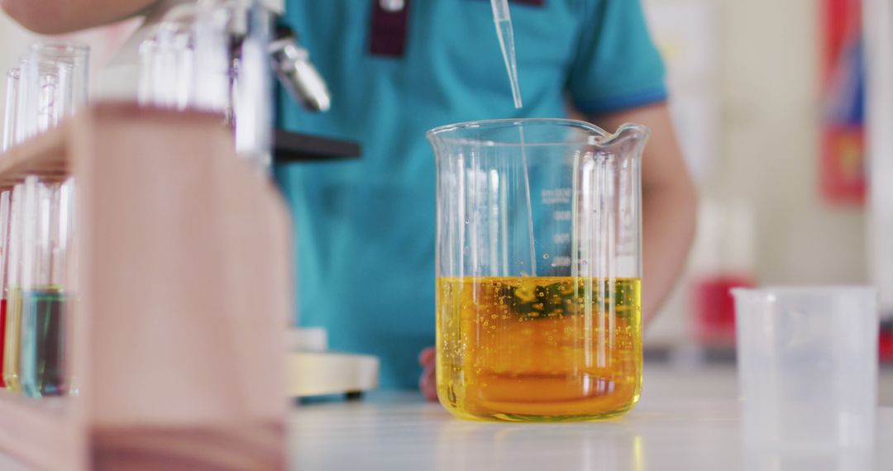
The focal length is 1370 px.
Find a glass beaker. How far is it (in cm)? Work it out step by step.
Position in the image: (537, 269)
Edge pixels: (537, 120), (540, 419)
Size in pixels = sqrt((540 - 537)^2 + (419 - 120)^2) = 299 px
Physical size ≈ 12.3 cm
Depth = focal length * physical size / size in pixels = 1370 * 12.3 / 299 = 56.4 cm
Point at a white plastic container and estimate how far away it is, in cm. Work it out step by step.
Position in the image: (807, 366)
Edge pixels: (804, 287), (813, 448)
Size in pixels = sqrt((813 - 804)^2 + (448 - 287)^2) = 161 px
Physical size ≈ 6.0 cm
Depth = focal length * physical size / size in pixels = 1370 * 6.0 / 161 = 51.1 cm
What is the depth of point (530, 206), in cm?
56.0
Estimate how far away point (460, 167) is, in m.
0.58
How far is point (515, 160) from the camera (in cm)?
56.6
